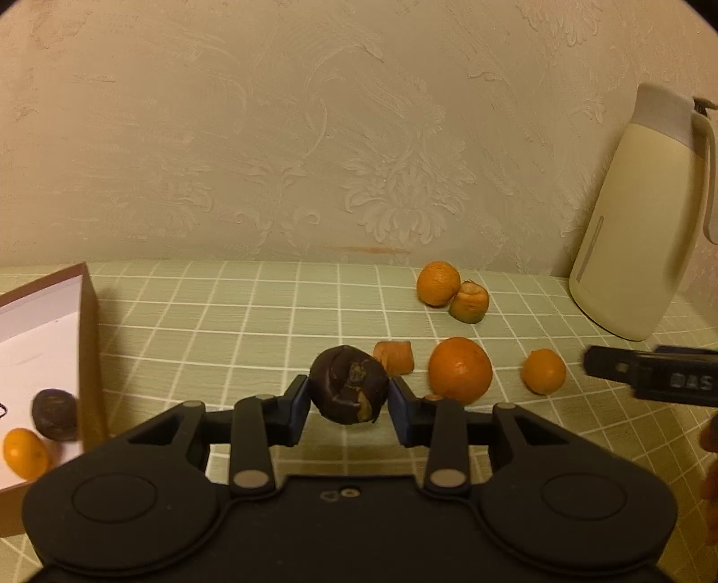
Prompt: What's the z-distance of the greenish-orange fruit seen at <469, 302> from the camera?
Response: 0.26 meters

Prompt: Which one is less deep in the scene, the green checked tablecloth seen at <224, 323> or the small orange seen at <543, 371>?
Response: The small orange

Prompt: Report the point-to-point distance between the greenish-orange fruit seen at <469, 302> and the large orange seen at <459, 369>.
Response: 0.09 meters

Prompt: between the large orange seen at <459, 369> and the patterned wall seen at <313, 134> which is further from camera
Response: The patterned wall

Prompt: How much distance lies between the small orange seen at <543, 371> and the spot at <248, 80>, point to point?
Response: 0.33 meters

Prompt: Between the open cardboard box seen at <88, 340> and the green checked tablecloth seen at <224, 323>, how far is it?
Response: 0.11 meters

Prompt: Give me the range from the camera to the spot at <98, 172>.
Response: 0.27 meters

Prompt: Depth-wise, which is further back, the open cardboard box seen at <88, 340> or the spot at <539, 221>?
Response: The spot at <539, 221>

